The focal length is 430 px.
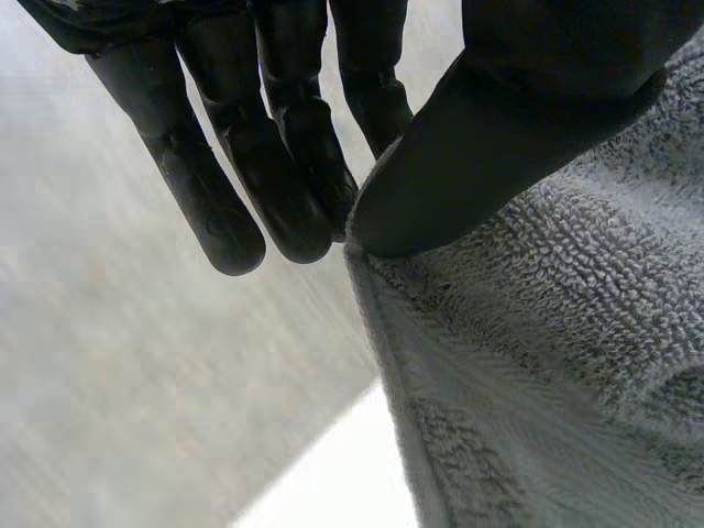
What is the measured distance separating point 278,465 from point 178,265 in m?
0.351

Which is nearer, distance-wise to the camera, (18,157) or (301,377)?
(18,157)

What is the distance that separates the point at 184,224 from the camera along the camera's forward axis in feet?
2.110

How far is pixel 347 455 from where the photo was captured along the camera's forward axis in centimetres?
62.5

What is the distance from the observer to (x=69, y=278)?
1.904 ft

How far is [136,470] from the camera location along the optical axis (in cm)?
60.3

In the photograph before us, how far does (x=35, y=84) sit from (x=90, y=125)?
0.261 feet

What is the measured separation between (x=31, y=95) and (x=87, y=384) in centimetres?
39.4

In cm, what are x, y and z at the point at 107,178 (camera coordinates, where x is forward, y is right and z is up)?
(60.3, -34.6, 12.5)

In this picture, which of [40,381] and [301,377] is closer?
[40,381]

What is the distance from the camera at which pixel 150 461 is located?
0.610 meters

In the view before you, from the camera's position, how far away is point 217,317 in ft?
2.156

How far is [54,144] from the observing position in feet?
1.897

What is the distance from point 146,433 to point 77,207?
331 millimetres

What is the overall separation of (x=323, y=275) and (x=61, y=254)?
379 millimetres

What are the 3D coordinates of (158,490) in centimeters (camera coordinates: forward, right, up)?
(61.3, -27.8, -31.9)

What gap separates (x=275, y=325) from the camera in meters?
0.694

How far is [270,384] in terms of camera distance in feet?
2.248

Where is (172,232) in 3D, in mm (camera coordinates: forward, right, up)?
(636, -267, 52)

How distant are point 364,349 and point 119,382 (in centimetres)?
38.1

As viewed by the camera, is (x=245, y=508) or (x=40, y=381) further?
(x=245, y=508)
